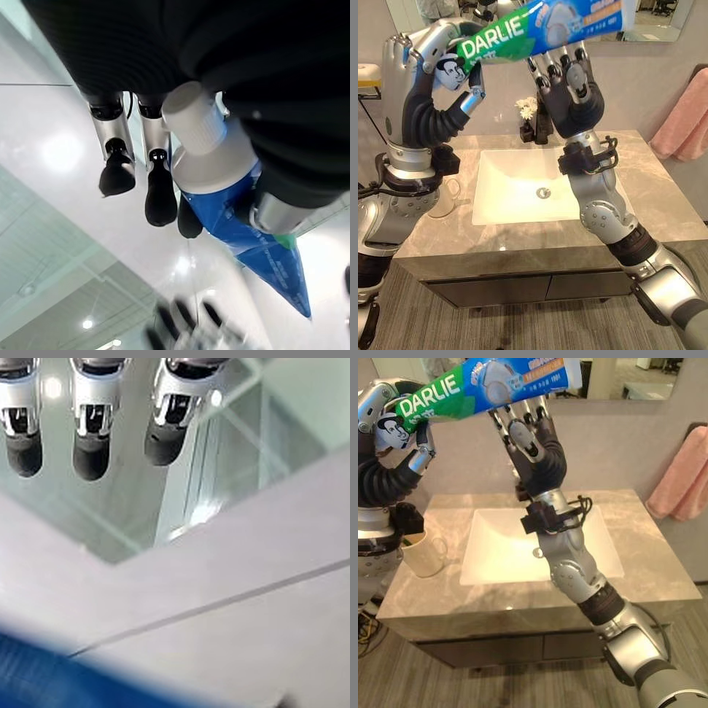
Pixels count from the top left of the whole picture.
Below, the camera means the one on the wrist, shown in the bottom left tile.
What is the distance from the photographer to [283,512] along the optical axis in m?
0.689

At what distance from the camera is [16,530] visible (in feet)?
2.407

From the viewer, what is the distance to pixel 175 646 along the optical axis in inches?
36.75

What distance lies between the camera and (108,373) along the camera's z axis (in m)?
0.168

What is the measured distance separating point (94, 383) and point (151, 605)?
2.308 ft

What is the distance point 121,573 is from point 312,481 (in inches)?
12.53

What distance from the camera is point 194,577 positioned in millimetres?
794

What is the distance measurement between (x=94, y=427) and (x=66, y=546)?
58.6 cm

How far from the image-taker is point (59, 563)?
783 millimetres

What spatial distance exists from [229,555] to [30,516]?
12.43 inches

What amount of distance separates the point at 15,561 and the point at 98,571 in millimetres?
153

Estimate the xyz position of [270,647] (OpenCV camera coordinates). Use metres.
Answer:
(0.171, 0.214, 0.908)

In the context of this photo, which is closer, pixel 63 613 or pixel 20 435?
pixel 20 435

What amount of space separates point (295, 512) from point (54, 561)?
1.245 ft

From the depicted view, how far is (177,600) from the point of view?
839 millimetres

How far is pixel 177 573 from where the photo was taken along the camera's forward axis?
0.787 metres

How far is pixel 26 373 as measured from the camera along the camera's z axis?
0.544 ft

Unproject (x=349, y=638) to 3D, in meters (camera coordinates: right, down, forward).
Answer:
(0.286, 0.183, 0.870)

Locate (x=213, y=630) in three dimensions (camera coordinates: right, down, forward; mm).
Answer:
(70, 180, 882)
